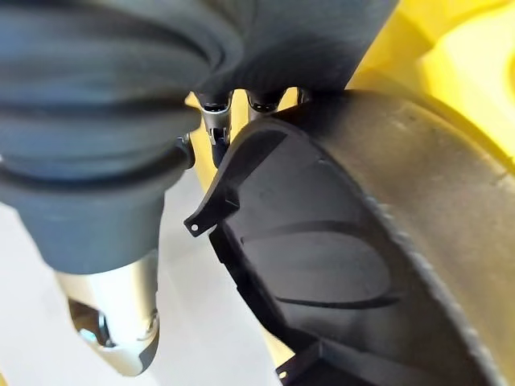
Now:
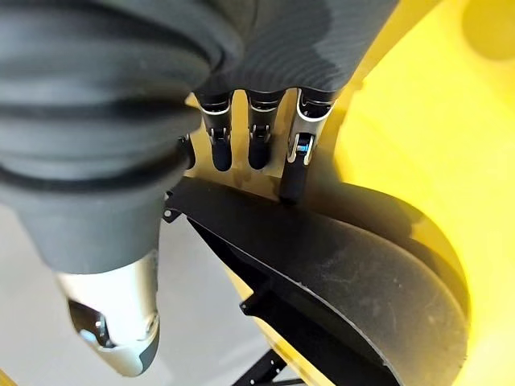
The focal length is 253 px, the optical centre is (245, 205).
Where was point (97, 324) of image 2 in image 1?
on the gripper
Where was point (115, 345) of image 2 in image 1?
on the gripper
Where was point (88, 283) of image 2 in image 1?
on the gripper
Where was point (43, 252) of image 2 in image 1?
on the gripper
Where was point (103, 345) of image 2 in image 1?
on the gripper
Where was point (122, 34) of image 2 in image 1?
on the gripper
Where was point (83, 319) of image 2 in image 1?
on the gripper
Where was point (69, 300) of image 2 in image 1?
on the gripper
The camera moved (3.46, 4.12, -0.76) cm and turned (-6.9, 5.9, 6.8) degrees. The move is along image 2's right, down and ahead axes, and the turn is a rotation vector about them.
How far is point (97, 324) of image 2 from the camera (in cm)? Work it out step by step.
Same point in image 1: it moves with the camera, so can't triangulate
Depth: about 8.2 cm
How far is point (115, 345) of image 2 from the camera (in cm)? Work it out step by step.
Same point in image 1: it moves with the camera, so can't triangulate
Depth: about 9.2 cm
